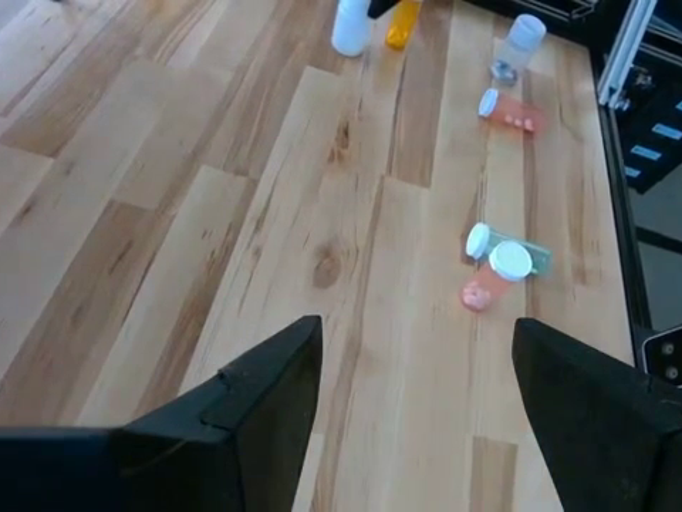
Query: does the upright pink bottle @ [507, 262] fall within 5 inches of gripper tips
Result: no
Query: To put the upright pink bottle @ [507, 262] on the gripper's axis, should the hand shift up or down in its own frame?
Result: down
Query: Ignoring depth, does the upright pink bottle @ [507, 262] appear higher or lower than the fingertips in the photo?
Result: higher
